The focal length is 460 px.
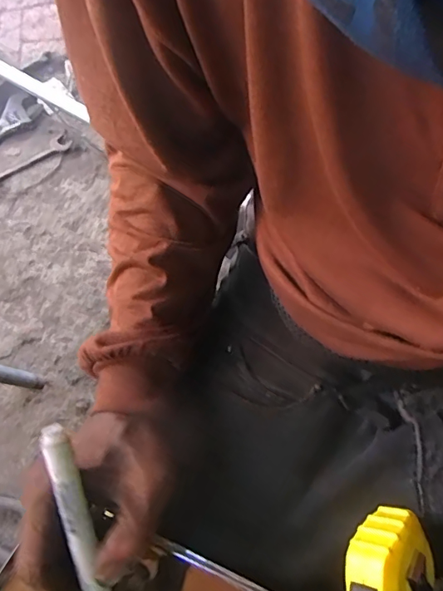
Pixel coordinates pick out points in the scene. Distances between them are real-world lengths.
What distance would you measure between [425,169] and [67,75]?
83.8 cm

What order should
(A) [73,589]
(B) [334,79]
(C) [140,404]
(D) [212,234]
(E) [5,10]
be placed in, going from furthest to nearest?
(E) [5,10] > (D) [212,234] > (C) [140,404] > (A) [73,589] > (B) [334,79]

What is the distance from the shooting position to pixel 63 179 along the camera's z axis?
0.79 meters

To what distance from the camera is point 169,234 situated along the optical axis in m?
0.34

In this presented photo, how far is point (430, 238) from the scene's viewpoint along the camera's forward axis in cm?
25.6

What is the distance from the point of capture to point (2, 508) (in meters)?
0.56

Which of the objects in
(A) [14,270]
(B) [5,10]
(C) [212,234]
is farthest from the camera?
(B) [5,10]

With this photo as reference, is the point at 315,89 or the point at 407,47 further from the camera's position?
the point at 315,89

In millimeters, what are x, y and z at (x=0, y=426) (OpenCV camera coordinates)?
(-291, 173, 605)

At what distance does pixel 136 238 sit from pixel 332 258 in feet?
0.47

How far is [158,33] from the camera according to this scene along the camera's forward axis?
0.811 feet

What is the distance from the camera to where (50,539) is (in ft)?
0.83

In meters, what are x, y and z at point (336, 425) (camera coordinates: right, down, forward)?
(0.085, 0.096, 0.340)

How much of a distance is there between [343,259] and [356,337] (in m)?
0.05

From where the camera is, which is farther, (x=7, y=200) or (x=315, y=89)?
(x=7, y=200)

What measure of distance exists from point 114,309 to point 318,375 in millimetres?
161

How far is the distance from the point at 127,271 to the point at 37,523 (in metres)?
0.17

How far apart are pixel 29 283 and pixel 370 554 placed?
60.3 centimetres

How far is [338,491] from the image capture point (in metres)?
0.32

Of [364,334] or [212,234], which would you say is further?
[212,234]

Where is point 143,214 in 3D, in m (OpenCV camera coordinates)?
(-0.057, -0.058, 0.343)

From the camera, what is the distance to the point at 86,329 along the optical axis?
674 mm

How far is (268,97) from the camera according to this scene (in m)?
0.23
